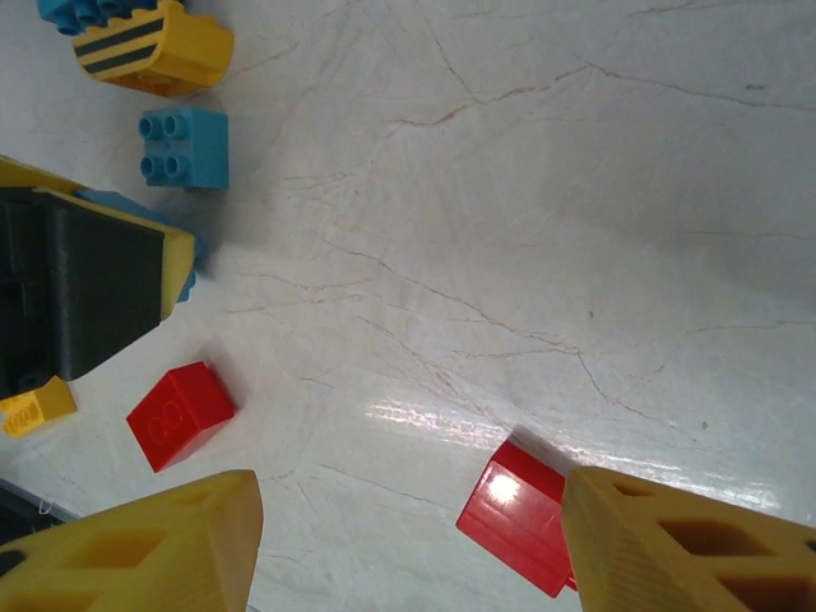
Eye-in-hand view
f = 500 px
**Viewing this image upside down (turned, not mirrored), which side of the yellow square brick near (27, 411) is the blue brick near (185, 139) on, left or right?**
left

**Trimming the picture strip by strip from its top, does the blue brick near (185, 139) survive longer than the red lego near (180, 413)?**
no

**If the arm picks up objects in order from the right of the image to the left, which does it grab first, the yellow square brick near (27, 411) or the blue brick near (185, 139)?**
the blue brick

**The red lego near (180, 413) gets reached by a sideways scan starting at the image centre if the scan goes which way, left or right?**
left

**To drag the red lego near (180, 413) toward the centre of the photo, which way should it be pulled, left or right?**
right

